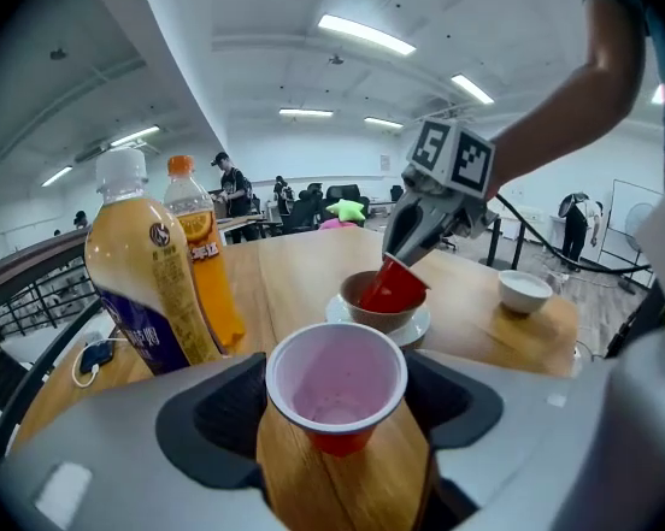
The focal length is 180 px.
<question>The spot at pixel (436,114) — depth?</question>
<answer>3.66 meters.</answer>
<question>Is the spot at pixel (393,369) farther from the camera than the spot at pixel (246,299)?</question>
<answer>No.</answer>
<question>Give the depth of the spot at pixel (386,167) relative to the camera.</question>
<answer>6.03 meters.</answer>
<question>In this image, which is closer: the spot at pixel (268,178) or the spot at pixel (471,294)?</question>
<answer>The spot at pixel (471,294).</answer>
